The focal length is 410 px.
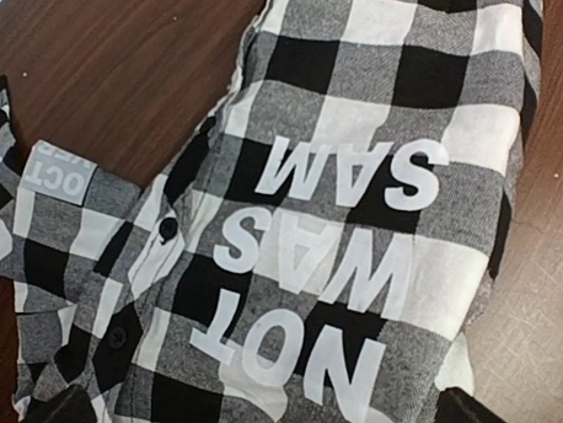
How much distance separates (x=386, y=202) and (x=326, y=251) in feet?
0.117

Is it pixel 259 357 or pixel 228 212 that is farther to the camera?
pixel 228 212

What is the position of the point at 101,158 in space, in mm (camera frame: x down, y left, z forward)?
(-39, 133, 286)

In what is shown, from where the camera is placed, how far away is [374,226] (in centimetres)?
17.8

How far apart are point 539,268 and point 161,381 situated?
9.22 inches

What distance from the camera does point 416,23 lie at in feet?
0.715

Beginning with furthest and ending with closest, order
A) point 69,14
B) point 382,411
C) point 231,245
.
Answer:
point 69,14, point 231,245, point 382,411

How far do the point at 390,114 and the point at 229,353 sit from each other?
0.481ft

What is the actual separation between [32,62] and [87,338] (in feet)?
0.875

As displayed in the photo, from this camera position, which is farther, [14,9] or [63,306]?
[14,9]

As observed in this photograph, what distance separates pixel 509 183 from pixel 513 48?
2.84 inches

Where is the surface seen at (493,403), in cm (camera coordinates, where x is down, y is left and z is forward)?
(11.9, -13.2, 21.6)

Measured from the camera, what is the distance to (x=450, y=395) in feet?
0.292

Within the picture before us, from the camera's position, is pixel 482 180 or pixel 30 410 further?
pixel 30 410

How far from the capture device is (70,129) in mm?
296

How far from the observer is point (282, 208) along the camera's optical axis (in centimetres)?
20.8

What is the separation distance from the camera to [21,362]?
0.810ft

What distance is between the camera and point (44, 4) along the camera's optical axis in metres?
0.336

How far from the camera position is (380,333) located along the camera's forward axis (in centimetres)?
15.1

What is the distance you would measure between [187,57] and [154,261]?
16.3cm

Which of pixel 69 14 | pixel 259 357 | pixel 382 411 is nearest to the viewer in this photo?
pixel 382 411

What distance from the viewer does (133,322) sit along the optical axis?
20.3 cm

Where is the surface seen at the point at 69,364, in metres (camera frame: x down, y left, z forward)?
(0.092, 0.125, 0.212)
